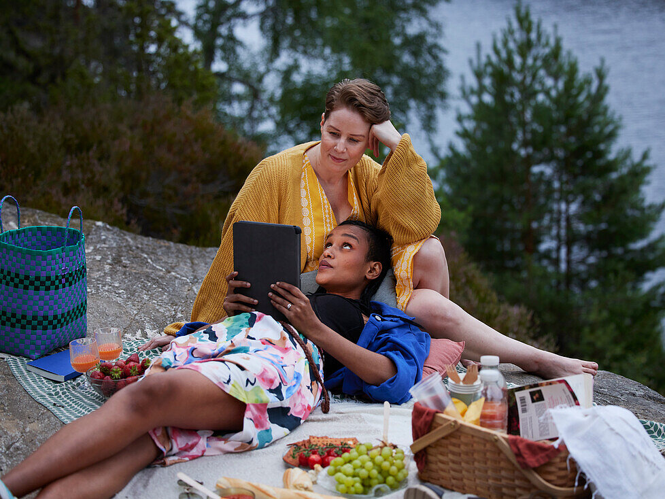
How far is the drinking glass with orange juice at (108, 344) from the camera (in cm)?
298.2
